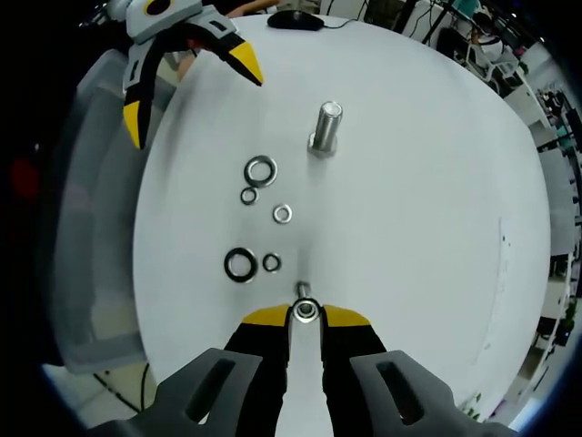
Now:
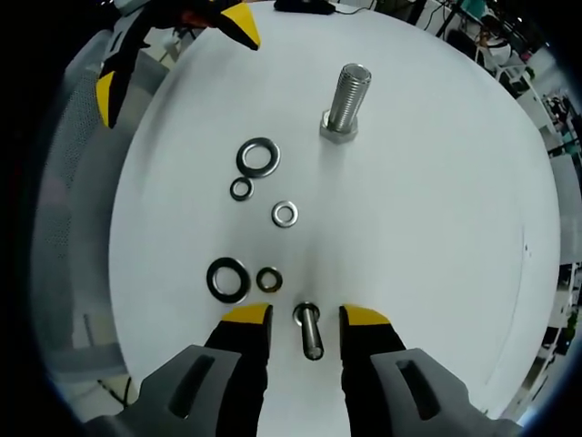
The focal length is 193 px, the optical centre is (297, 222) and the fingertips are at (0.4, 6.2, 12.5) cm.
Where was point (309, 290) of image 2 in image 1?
[303, 271]
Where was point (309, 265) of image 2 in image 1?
[302, 252]
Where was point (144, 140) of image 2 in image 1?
[161, 156]
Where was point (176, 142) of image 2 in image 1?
[191, 158]
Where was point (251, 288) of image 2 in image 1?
[258, 269]
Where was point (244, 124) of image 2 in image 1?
[245, 141]
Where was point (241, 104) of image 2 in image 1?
[243, 125]
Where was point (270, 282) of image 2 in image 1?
[272, 264]
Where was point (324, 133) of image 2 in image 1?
[310, 150]
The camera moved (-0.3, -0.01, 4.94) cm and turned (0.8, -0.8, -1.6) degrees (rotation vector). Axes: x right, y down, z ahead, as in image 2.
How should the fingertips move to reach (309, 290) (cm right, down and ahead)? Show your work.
Same point in image 1: (303, 271)
Lens distortion: too large to triangulate
Estimated depth: about 13.5 cm
Right of the camera: about 0.9 cm
Down from the camera: about 5.0 cm
From the fingertips = (right, down, depth) - fingertips = (0.9, 5.0, 13.5) - (0.4, 6.2, 12.5) = (0.5, -1.2, 1.0) cm
Between the fingers? maybe
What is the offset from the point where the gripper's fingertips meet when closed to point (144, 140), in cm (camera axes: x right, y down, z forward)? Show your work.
Same point in image 1: (161, 156)
Lens distortion: too large to triangulate
Estimated depth: about 15.0 cm
Right of the camera: about -17.2 cm
Down from the camera: about -9.2 cm
From the fingertips = (right, down, depth) - fingertips = (-17.2, -9.2, 15.0) - (0.4, 6.2, 12.5) = (-17.6, -15.4, 2.5) cm
Between the fingers? no
